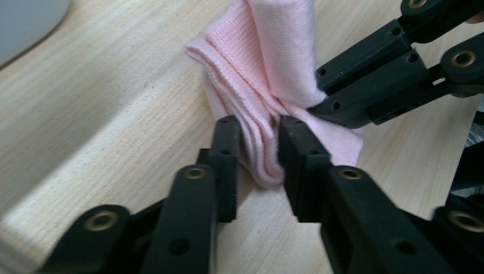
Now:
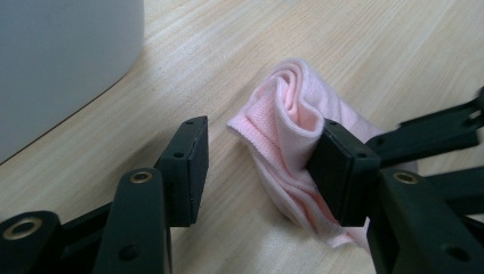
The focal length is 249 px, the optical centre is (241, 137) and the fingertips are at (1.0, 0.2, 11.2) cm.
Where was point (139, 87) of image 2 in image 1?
[73, 43]
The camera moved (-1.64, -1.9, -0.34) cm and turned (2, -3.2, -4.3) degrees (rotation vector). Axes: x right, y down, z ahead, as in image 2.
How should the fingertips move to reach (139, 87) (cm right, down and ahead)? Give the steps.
Match in image 1: (73, 43)
Lens distortion: small
Without the rotation = (73, 43) rotated by (-2, 3.2, 4.3) degrees = (101, 45)
Disparity in y = 45 − 87 = -42 px
Pixels from centre = 45 − 137 = -92 px
Depth = (focal length × move down − pixels from centre × move ahead) / disparity = (249 × (-1.9) − (-92) × (-0.34)) / (-42) = (-473.1 − 31.28) / (-42) = -504.38 / (-42) = 12.0 cm
Right of the camera = (x − centre x) × depth / focal length = (139 − 241) × 12.0 / 249 = -4.9 cm
Down from the camera = (y − centre y) × depth / focal length = (87 − 137) × 12.0 / 249 = -2.4 cm
From the fingertips = (right, down, depth) − fingertips = (-4.9, -2.4, 12.0) − (1.0, 0.2, 11.2) = (-5.9, -2.6, 0.8) cm
Would the fingertips close on that exact spot? no
